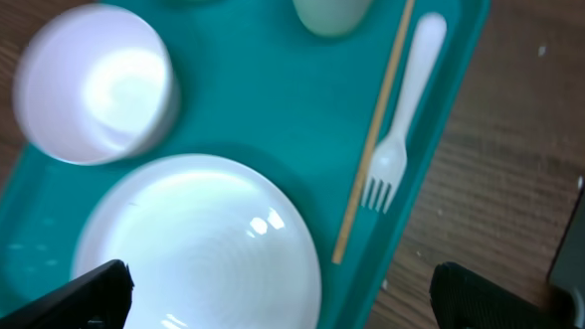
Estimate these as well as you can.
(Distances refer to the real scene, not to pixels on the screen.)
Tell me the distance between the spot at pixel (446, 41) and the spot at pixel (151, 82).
243 mm
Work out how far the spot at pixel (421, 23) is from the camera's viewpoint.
255 mm
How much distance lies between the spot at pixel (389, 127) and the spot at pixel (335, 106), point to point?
45 mm
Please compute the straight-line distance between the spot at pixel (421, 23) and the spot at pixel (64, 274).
357 mm
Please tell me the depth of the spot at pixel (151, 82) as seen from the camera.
269 mm
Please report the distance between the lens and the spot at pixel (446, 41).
257 mm
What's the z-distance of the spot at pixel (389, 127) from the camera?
251 mm
